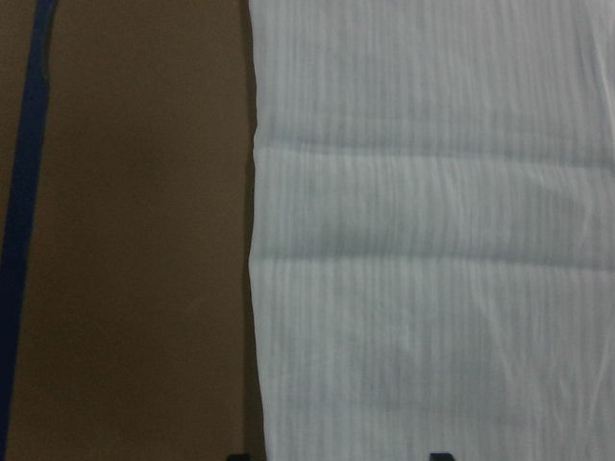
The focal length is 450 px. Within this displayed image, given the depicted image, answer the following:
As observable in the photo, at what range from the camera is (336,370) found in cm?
16.2

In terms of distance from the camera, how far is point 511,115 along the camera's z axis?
0.599 feet

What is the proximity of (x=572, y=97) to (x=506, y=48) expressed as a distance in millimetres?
34

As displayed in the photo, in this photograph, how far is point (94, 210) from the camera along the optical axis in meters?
0.17

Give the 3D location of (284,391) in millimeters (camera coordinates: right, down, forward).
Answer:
(-8, 57, 160)

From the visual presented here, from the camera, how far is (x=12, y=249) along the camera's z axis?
6.42 inches

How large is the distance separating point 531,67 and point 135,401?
0.20m

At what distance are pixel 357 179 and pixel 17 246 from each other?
12.9 centimetres

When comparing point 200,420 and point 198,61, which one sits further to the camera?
point 198,61

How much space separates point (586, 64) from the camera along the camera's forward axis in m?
0.19

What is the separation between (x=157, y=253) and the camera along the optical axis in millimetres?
166

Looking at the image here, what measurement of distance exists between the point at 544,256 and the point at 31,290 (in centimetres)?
19.3

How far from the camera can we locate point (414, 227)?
0.566 feet

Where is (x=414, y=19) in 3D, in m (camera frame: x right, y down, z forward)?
(0.045, -0.089, 0.187)

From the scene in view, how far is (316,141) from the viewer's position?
0.17m

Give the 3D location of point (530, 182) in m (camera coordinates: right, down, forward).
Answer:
(0.089, -0.020, 0.179)

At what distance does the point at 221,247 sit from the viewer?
16.8 centimetres

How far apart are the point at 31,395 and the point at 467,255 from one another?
16.6cm
